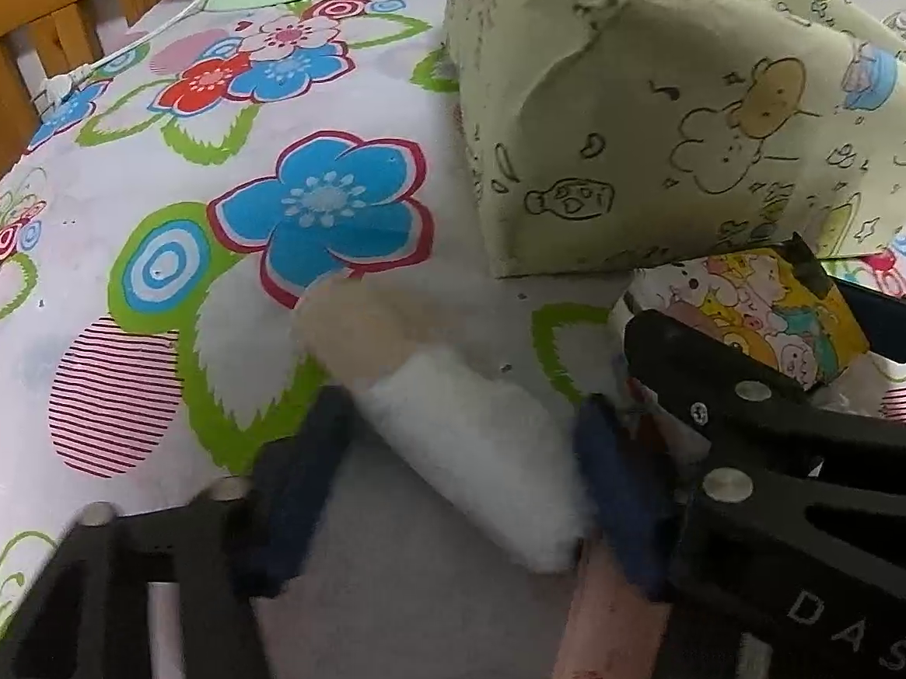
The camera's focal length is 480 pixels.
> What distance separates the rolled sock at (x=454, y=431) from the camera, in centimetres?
Approx. 10.6 cm
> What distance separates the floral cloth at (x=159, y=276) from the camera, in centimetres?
Approx. 15.0 cm
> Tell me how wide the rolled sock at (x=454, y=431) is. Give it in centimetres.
Approx. 2.9 cm
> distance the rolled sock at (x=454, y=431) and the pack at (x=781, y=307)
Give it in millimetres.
Approx. 95 mm
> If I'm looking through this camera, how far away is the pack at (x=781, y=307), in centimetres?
Approx. 11.1 cm
